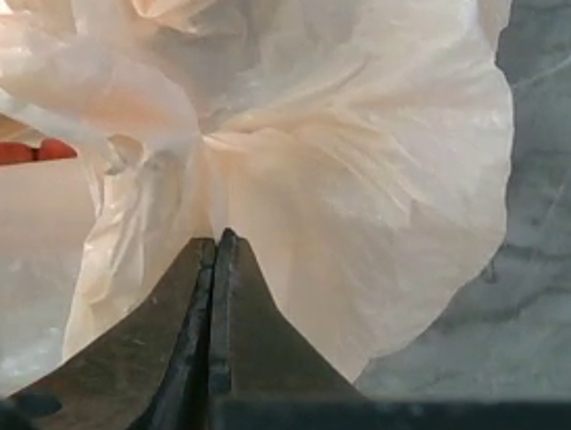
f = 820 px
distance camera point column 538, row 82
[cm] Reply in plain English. I'd estimate 23.9cm.
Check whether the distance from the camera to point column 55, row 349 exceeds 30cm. no
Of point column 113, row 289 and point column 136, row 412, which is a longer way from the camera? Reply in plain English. Point column 113, row 289, by depth.
